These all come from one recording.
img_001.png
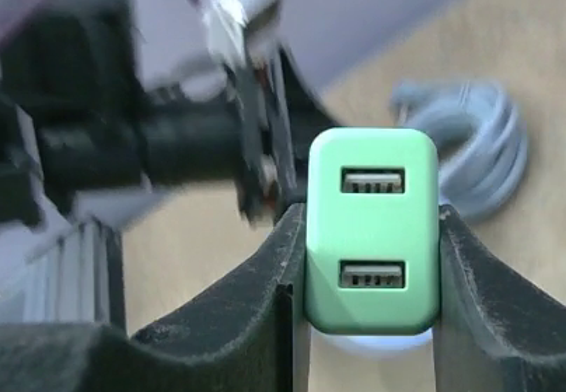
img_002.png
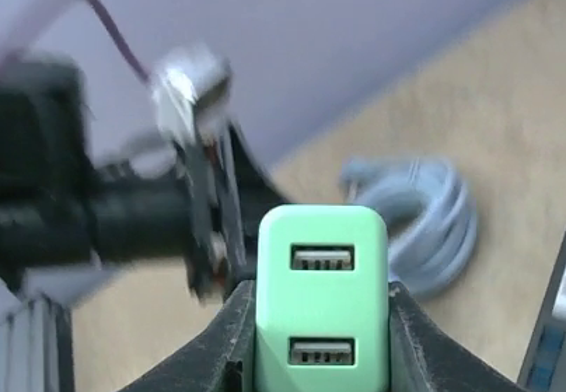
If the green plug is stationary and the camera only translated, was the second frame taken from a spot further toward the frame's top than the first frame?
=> Yes.
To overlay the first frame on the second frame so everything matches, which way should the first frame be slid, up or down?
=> Down.
